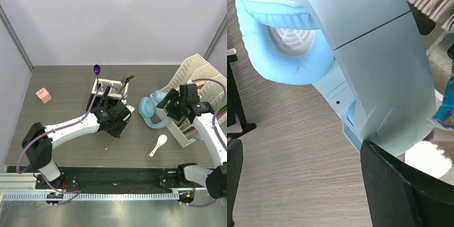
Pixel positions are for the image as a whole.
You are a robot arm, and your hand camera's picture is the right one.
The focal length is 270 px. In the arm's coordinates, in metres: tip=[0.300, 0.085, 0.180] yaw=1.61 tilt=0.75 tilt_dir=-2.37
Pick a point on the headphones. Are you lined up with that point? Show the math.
Headphones: pixel (324, 24)
Where the gripper would land if it went straight down: (385, 85)
Gap right in the image ≈ 0.014 m, ignoring height (the point only appears left of the landing spot because of the viewpoint)
Gap up in the image ≈ 0.063 m
Image right, in the arm's axes = (cos(yaw), sin(yaw)) = (cos(1.61), sin(1.61)) = (-0.039, 0.999)
Image up, in the arm's axes = (-sin(yaw), cos(yaw)) = (-0.999, -0.039)
Move = gap right · image right + gap up · image up = 0.014 · (-0.039, 0.999) + 0.063 · (-0.999, -0.039) = (-0.063, 0.012) m
Goal = tip + move = (0.300, 0.085) + (-0.063, 0.012) = (0.237, 0.097) m
Length of the move = √((-0.063)² + 0.012²) = 0.064 m
Lined up (within 0.02 m)? 0.064 ≥ 0.02, so no
